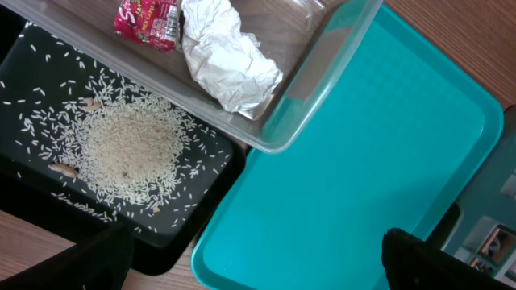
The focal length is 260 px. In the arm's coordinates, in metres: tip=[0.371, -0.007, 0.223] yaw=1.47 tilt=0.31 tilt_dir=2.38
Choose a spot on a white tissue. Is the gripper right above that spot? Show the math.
White tissue: at (239, 76)
Where the gripper would land: (222, 133)
Offset right in the image: about 0.016 m
Offset up in the image: about 0.065 m
Image right, in the arm's axes = (cos(yaw), sin(yaw)) = (cos(1.47), sin(1.47)) = (0.101, 0.995)
Image up, in the arm's axes = (-sin(yaw), cos(yaw)) = (-0.995, 0.101)
Move = offset right * image right + offset up * image up = 0.016 * (0.101, 0.995) + 0.065 * (-0.995, 0.101) = (-0.063, 0.022) m
New position = tip + move = (0.371, -0.007) + (-0.063, 0.022) = (0.308, 0.015) m
Distance to move = sqrt((-0.063)^2 + 0.022^2) = 0.067 m
Lined up (within 0.02 m)? 0.067 >= 0.02, so no
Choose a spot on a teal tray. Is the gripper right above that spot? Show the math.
Teal tray: at (372, 174)
Where the gripper would land: (222, 133)
Offset right in the image: about 0.206 m
Offset up in the image: about -0.062 m
Image right, in the arm's axes = (cos(yaw), sin(yaw)) = (cos(1.47), sin(1.47)) = (0.101, 0.995)
Image up, in the arm's axes = (-sin(yaw), cos(yaw)) = (-0.995, 0.101)
Move = offset right * image right + offset up * image up = 0.206 * (0.101, 0.995) + (-0.062) * (-0.995, 0.101) = (0.082, 0.199) m
New position = tip + move = (0.371, -0.007) + (0.082, 0.199) = (0.453, 0.192) m
Distance to move = sqrt(0.082^2 + 0.199^2) = 0.215 m
Lined up (within 0.02 m)? 0.215 >= 0.02, so no
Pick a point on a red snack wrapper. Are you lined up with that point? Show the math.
Red snack wrapper: at (147, 17)
Where the gripper would land: (222, 133)
Offset right in the image: about -0.072 m
Offset up in the image: about 0.121 m
Image right, in the arm's axes = (cos(yaw), sin(yaw)) = (cos(1.47), sin(1.47)) = (0.101, 0.995)
Image up, in the arm's axes = (-sin(yaw), cos(yaw)) = (-0.995, 0.101)
Move = offset right * image right + offset up * image up = -0.072 * (0.101, 0.995) + 0.121 * (-0.995, 0.101) = (-0.128, -0.059) m
New position = tip + move = (0.371, -0.007) + (-0.128, -0.059) = (0.243, -0.066) m
Distance to move = sqrt((-0.128)^2 + (-0.059)^2) = 0.141 m
Lined up (within 0.02 m)? 0.141 >= 0.02, so no
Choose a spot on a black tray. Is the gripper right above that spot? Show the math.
Black tray: at (27, 72)
Where the gripper would land: (222, 133)
Offset right in the image: about -0.195 m
Offset up in the image: about 0.067 m
Image right, in the arm's axes = (cos(yaw), sin(yaw)) = (cos(1.47), sin(1.47)) = (0.101, 0.995)
Image up, in the arm's axes = (-sin(yaw), cos(yaw)) = (-0.995, 0.101)
Move = offset right * image right + offset up * image up = -0.195 * (0.101, 0.995) + 0.067 * (-0.995, 0.101) = (-0.086, -0.187) m
New position = tip + move = (0.371, -0.007) + (-0.086, -0.187) = (0.285, -0.194) m
Distance to move = sqrt((-0.086)^2 + (-0.187)^2) = 0.206 m
Lined up (within 0.02 m)? 0.206 >= 0.02, so no
